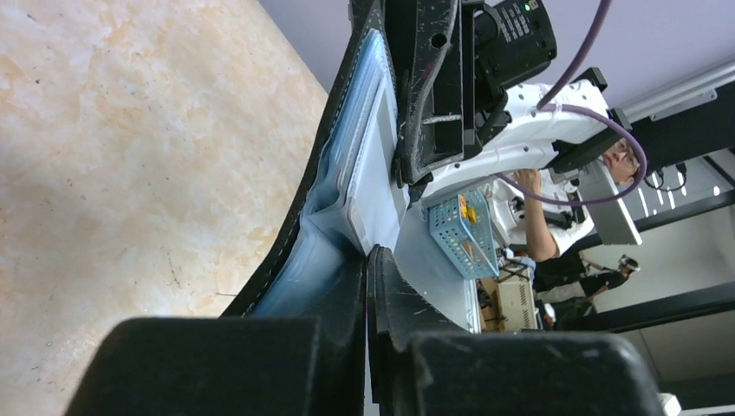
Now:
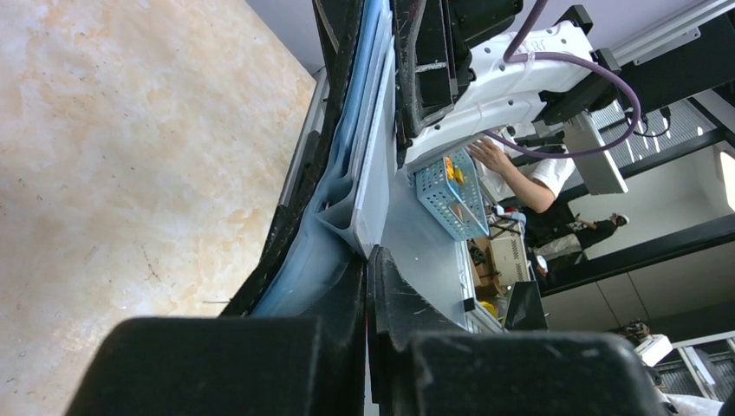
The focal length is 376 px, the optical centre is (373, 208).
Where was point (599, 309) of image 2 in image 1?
hidden
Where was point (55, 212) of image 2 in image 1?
[95, 213]
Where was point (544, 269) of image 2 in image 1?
[552, 318]
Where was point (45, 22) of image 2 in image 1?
[108, 41]
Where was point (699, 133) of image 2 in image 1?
[716, 192]
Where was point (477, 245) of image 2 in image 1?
[484, 288]
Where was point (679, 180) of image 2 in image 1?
[695, 238]
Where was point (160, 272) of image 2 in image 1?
[182, 279]
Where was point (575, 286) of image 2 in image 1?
hidden
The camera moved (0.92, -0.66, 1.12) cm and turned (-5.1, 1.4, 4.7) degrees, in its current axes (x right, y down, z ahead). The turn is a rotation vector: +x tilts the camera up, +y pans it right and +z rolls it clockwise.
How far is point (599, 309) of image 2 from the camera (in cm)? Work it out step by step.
In image 1: hidden, so can't triangulate
Depth: about 413.9 cm
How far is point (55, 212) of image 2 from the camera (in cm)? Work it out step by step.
In image 1: (95, 213)
Lens distortion: small
Corrected for the turn = (95, 213) rotated by (5.1, -1.4, -4.7) degrees = (81, 203)
Disparity in x = 81 - 55 = 26 px
Pixels from centre = 81 - 373 = -292 px
Depth = (focal length * move right - pixels from centre * move ahead) / disparity = (376 * 0.92 - (-292) * 1.12) / 26 = (345.92 - (-327.04)) / 26 = 672.96 / 26 = 25.9 cm
